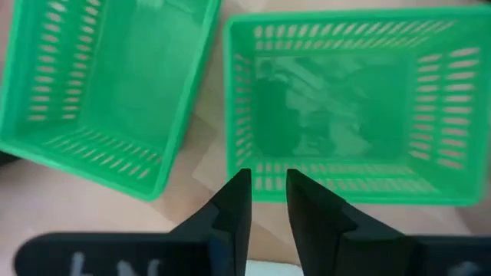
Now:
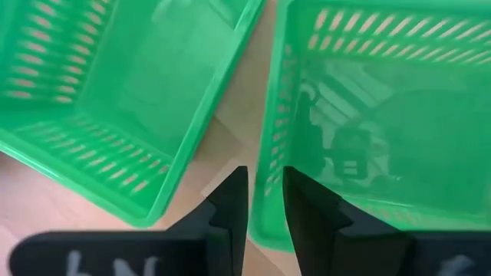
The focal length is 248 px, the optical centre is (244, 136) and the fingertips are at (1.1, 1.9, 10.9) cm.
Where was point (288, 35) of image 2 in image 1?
[234, 47]
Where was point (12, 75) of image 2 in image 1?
[31, 104]
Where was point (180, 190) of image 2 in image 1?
[173, 172]
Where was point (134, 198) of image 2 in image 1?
[141, 182]
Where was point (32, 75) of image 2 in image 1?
[44, 101]
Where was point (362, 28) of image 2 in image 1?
[297, 33]
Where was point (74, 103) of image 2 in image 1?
[77, 118]
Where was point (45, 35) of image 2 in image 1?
[50, 68]
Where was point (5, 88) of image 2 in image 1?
[27, 114]
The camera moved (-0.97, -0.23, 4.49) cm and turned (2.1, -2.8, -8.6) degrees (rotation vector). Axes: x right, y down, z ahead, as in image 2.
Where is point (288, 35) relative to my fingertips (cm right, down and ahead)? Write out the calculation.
In image 1: (234, 47)
Lens distortion: small
Without the rotation = (234, 47) rotated by (-2.1, 2.8, 8.6) degrees = (259, 57)
Parallax in x = 259 − 288 = -29 px
Pixels from centre = 259 − 244 = 15 px
Depth = (focal length × move right − pixels from centre × move ahead) ÷ parallax = (248 × (-0.97) − 15 × 4.49) ÷ (-29) = (-240.56 − 67.35) ÷ (-29) = -307.91 ÷ (-29) = 10.6 cm
Right of the camera = (x − centre x) × depth ÷ focal length = (288 − 244) × 10.6 ÷ 248 = 1.9 cm
Down from the camera = (y − centre y) × depth ÷ focal length = (35 − 136) × 10.6 ÷ 248 = -4.3 cm
Offset = (right, down, depth) − fingertips = (1.9, -4.3, 10.6) − (1.1, 1.9, 10.9) = (0.8, -6.2, -0.3) cm
Between the fingers? no
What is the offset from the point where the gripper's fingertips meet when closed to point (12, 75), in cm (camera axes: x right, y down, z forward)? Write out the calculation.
In image 1: (31, 104)
Lens distortion: small
Without the rotation = (31, 104) rotated by (-2.1, 2.8, 8.6) degrees = (58, 85)
Parallax in x = 58 − 12 = 46 px
Pixels from centre = 58 − 244 = -186 px
Depth = (focal length × move right − pixels from centre × move ahead) ÷ parallax = (248 × (-0.97) − (-186) × 4.49) ÷ 46 = (-240.56 − (-835.14)) ÷ 46 = 594.58 ÷ 46 = 12.9 cm
Right of the camera = (x − centre x) × depth ÷ focal length = (12 − 244) × 12.9 ÷ 248 = -12.1 cm
Down from the camera = (y − centre y) × depth ÷ focal length = (75 − 136) × 12.9 ÷ 248 = -3.2 cm
Offset = (right, down, depth) − fingertips = (-12.1, -3.2, 12.9) − (1.1, 1.9, 10.9) = (-13.2, -5.1, 2.0) cm
Between the fingers? no
